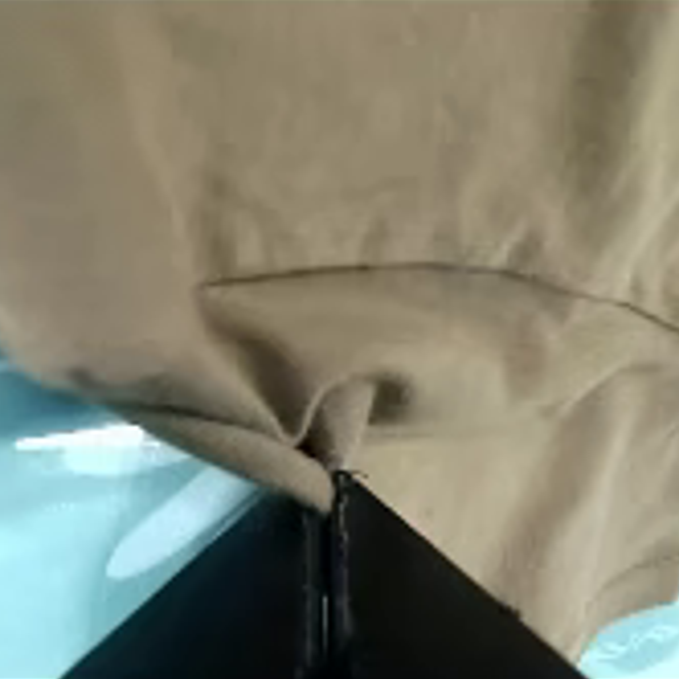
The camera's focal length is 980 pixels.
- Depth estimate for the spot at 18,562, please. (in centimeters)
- 16.1 centimetres
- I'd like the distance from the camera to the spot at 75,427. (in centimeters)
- 15.3 centimetres
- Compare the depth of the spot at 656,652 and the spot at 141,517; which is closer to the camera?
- The spot at 141,517
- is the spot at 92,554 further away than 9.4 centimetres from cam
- Yes
